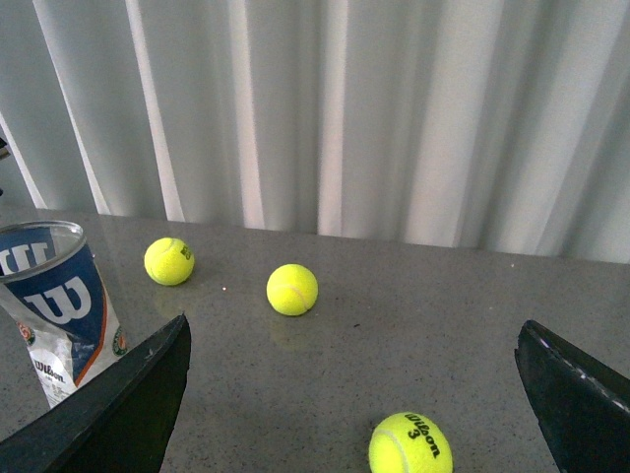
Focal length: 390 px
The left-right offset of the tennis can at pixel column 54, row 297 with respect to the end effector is 7.3 in left.
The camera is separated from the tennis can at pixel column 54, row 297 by 10.4 in.
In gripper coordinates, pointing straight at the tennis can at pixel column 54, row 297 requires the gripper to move down.
